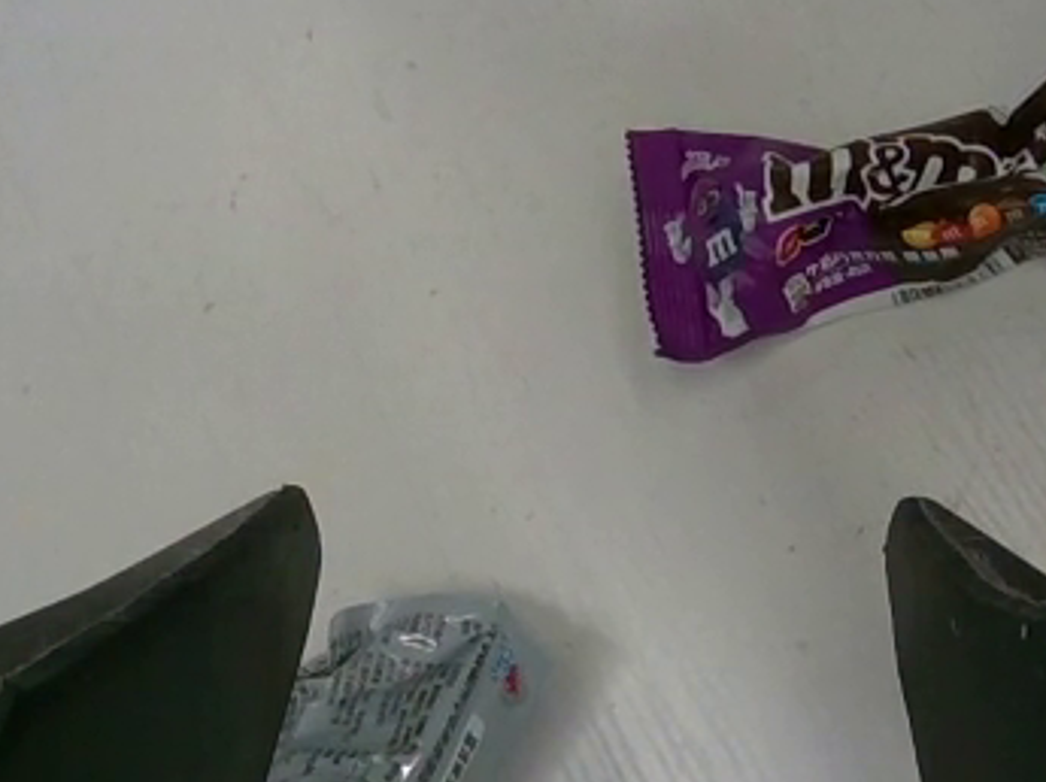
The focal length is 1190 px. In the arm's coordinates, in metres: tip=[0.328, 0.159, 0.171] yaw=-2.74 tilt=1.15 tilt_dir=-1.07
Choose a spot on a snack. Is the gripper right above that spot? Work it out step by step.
Snack: at (774, 237)
Spot straight below the gripper: (760, 612)
Gap right in the image ≈ 0.009 m
Gap up in the image ≈ 0.085 m
Image right, in the arm's axes = (cos(yaw), sin(yaw)) = (cos(-2.74), sin(-2.74)) = (-0.920, -0.391)
Image up, in the arm's axes = (-sin(yaw), cos(yaw)) = (0.391, -0.920)
Move = gap right * image right + gap up * image up = 0.009 * (-0.920, -0.391) + 0.085 * (0.391, -0.920) = (0.025, -0.082) m
Goal = tip + move = (0.328, 0.159) + (0.025, -0.082) = (0.353, 0.077) m
Length of the move = sqrt(0.025^2 + (-0.082)^2) = 0.086 m
Lined up (within 0.02 m)? 0.086 >= 0.02, so no
